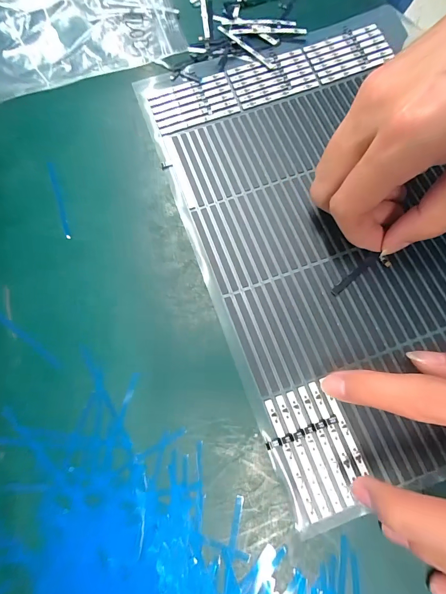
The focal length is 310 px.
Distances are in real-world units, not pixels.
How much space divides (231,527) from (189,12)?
0.37m

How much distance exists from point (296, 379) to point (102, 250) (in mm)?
141

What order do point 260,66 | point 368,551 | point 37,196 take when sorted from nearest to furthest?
point 368,551 → point 37,196 → point 260,66

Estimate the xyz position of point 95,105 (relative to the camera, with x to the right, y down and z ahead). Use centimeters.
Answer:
(-9.5, -14.2, 23.4)

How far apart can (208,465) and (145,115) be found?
0.24m

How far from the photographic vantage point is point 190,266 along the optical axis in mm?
197

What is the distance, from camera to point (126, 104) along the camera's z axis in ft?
0.77

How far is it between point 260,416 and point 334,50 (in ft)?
0.89

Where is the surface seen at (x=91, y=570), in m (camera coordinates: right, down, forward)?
(-0.063, 0.132, 0.151)

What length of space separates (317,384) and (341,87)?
217 mm

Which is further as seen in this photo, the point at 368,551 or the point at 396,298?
the point at 396,298

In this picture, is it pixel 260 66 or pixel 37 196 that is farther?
pixel 260 66

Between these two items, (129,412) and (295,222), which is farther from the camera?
(295,222)

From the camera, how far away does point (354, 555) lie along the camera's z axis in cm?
15.3

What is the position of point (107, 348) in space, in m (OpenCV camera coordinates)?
(-0.066, 0.030, 0.180)

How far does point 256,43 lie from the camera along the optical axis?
247mm

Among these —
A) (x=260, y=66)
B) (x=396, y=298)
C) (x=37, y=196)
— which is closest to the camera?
(x=396, y=298)

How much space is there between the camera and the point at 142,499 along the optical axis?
0.16 m

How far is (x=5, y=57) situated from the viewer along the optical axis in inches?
9.11

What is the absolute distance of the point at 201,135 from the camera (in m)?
0.23

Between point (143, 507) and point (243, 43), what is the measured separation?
0.32m

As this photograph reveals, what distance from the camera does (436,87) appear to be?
0.12 meters

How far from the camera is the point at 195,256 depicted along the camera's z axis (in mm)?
199
